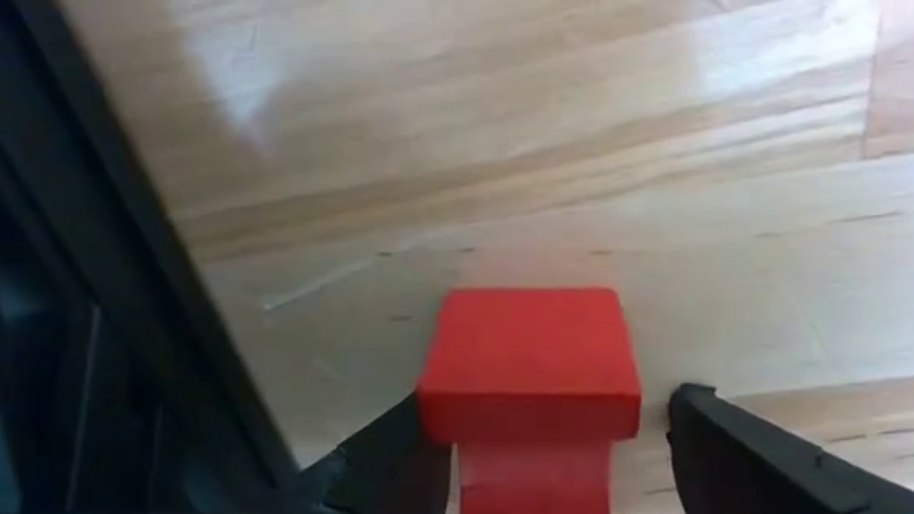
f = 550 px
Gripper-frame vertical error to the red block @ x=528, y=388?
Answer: 1.9 centimetres up.
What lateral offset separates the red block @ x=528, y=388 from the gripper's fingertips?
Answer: 0.8 centimetres to the left.
